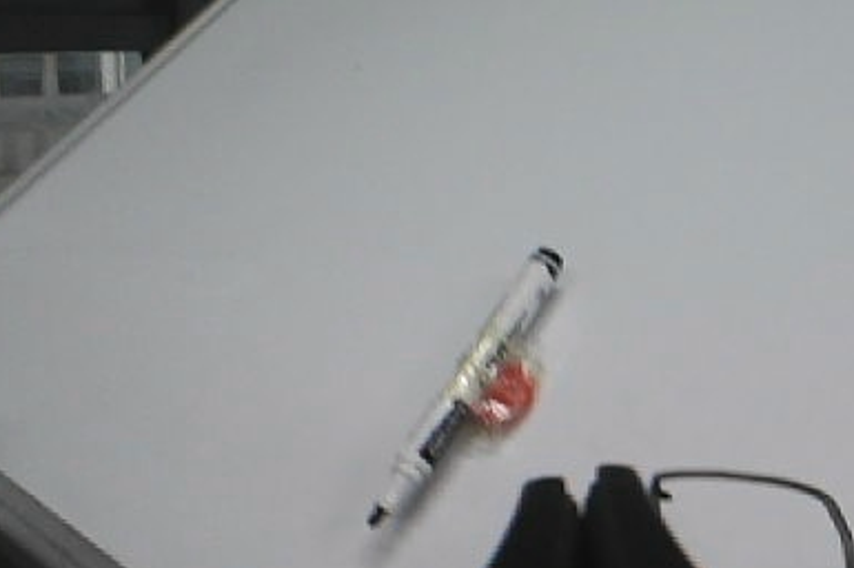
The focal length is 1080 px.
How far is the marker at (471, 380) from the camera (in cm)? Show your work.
Real size ≈ 13.5 cm
Edge pixels: (376, 524), (557, 253)
Size in pixels = √((557 - 376)² + (524 - 253)²) = 326 px
Depth = focal length × real size / size in pixels = 1080 × 13.5 / 326 = 44.7 cm
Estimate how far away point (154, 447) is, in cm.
50.8
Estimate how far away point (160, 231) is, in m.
0.623
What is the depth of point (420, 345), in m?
0.487
